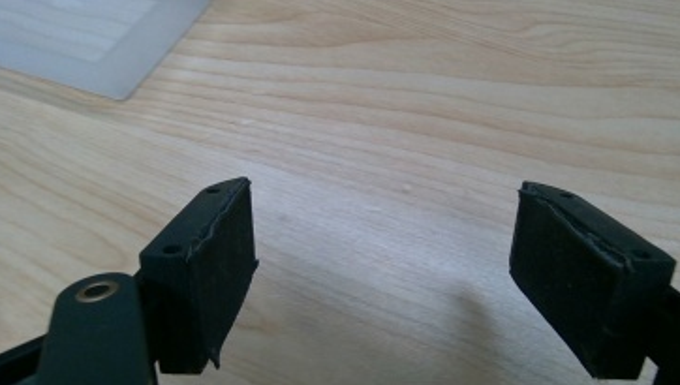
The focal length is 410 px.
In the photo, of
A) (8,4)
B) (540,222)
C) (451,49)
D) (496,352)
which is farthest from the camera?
(8,4)

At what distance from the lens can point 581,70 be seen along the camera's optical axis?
0.530 ft

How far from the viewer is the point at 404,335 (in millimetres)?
111

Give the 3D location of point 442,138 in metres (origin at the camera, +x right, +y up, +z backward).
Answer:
(0.037, 0.020, -0.146)

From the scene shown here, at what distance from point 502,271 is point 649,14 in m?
0.149

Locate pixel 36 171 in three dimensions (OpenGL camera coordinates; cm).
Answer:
(-10.7, 0.7, -14.5)

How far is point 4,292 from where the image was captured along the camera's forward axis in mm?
122

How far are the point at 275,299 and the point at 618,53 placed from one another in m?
0.168

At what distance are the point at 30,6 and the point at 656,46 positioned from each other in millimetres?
282

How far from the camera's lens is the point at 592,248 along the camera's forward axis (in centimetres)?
6.9

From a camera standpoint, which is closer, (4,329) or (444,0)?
(4,329)

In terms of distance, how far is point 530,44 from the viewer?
0.559 ft

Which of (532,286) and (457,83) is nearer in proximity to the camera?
(532,286)

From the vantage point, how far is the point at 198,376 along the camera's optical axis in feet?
0.355

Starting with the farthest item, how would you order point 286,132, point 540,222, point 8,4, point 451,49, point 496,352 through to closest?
1. point 8,4
2. point 451,49
3. point 286,132
4. point 496,352
5. point 540,222

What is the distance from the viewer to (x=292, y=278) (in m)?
0.121

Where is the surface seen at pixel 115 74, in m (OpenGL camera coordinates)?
(-0.083, 0.044, -0.153)

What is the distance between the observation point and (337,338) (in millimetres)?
112

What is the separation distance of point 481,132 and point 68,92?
16.2cm

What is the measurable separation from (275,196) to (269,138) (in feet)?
0.082

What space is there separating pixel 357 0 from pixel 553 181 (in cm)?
11.9

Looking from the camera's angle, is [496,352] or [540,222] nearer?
[540,222]

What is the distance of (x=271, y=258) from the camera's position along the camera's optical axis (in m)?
0.125
